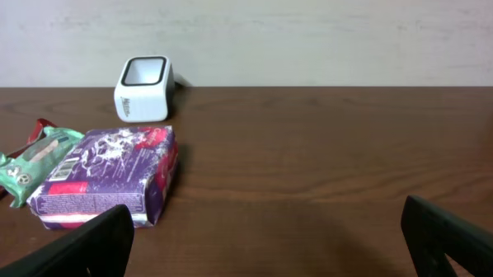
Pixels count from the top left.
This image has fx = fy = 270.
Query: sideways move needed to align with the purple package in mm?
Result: left by 154 mm
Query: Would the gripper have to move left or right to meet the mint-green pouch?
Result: left
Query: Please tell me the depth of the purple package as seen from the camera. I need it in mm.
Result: 282 mm
